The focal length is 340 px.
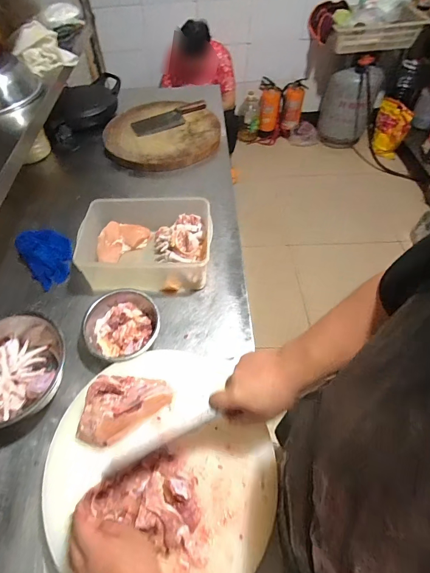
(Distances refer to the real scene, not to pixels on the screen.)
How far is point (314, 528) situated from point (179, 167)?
3.170 ft

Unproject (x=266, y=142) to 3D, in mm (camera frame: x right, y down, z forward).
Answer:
(368, -1063, 2416)

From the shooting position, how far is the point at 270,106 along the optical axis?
2274 millimetres

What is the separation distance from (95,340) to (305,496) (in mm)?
492

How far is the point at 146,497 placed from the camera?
538mm

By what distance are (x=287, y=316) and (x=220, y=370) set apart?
128.6 cm

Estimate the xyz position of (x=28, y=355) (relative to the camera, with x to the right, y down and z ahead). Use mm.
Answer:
(-402, 144, 709)

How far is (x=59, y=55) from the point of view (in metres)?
0.920

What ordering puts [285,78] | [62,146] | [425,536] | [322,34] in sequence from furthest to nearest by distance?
1. [285,78]
2. [322,34]
3. [62,146]
4. [425,536]

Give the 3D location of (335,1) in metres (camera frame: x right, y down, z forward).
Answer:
(0.688, -1.642, 1.852)

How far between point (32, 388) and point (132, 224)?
459mm

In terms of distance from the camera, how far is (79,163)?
43.44 inches

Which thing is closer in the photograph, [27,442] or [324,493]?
[324,493]

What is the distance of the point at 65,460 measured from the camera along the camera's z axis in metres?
0.596

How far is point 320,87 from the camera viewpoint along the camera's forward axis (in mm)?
2176

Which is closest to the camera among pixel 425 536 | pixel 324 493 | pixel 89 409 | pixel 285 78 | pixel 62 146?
pixel 425 536

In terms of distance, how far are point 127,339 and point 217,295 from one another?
0.751 ft

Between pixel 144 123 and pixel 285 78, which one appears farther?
pixel 285 78

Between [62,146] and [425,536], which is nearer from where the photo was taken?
[425,536]

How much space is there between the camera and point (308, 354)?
0.485 metres

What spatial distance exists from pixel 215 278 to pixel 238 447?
37.7 centimetres

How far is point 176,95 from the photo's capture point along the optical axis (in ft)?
4.273

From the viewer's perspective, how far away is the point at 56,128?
1.127m
